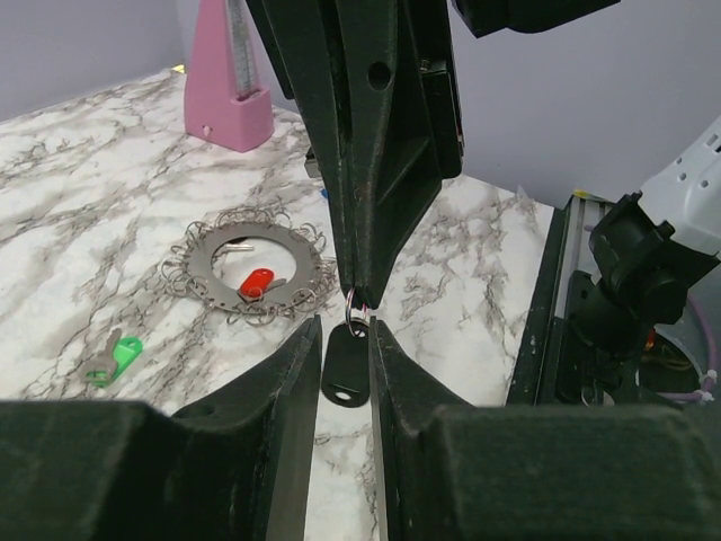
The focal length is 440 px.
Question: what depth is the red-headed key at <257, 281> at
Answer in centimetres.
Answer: Its depth is about 43.0 cm.

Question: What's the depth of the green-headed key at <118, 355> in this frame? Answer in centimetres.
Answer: 35.3 cm.

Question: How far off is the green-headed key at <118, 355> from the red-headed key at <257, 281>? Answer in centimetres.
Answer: Around 13.5 cm.

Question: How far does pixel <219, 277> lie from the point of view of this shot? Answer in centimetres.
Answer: It's 43.7 cm away.

